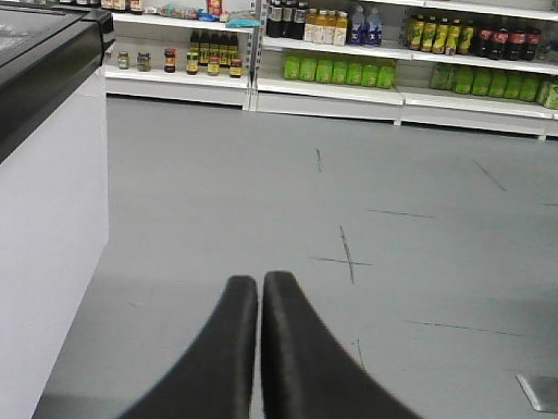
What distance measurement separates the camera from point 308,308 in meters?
0.099

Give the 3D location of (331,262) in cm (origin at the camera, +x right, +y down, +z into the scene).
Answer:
(17.4, 17.7, 182.3)

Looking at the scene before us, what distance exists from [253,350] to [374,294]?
5.398 ft

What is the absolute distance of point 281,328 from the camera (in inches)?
3.72

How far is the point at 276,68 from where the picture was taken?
11.161 ft

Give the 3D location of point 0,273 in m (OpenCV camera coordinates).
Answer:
(-0.317, 0.073, 0.614)

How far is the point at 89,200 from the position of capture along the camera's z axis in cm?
100.7

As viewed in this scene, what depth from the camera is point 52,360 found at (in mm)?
867

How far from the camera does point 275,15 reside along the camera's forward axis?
304.7 cm

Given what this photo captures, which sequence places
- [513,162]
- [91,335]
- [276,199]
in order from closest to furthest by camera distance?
[91,335] → [276,199] → [513,162]

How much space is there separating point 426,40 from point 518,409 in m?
2.325

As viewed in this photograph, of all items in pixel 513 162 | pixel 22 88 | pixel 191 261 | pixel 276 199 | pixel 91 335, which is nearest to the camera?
pixel 22 88

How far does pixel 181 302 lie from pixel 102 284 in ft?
0.786

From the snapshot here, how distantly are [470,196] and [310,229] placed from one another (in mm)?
861

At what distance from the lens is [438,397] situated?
136.1 centimetres

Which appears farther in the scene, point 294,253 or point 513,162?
point 513,162

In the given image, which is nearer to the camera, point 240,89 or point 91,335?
point 91,335

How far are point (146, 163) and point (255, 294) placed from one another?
231.3 centimetres

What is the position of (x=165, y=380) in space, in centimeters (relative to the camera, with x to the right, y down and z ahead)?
(-1.6, 2.4, 7.9)

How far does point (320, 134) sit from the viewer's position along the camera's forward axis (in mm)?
2922

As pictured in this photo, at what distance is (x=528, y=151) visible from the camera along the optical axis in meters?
3.051

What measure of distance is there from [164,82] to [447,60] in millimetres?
1645

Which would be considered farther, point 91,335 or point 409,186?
point 409,186
